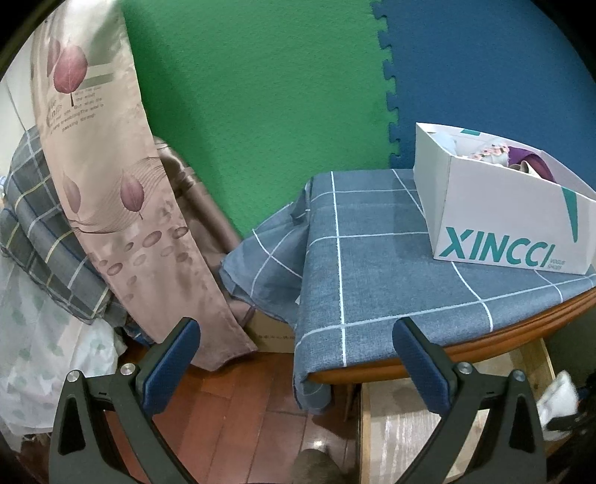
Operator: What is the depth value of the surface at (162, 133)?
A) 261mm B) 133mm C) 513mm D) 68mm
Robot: C)
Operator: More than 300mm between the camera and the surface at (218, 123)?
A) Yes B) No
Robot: A)
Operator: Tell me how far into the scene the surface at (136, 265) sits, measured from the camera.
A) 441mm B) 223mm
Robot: A)
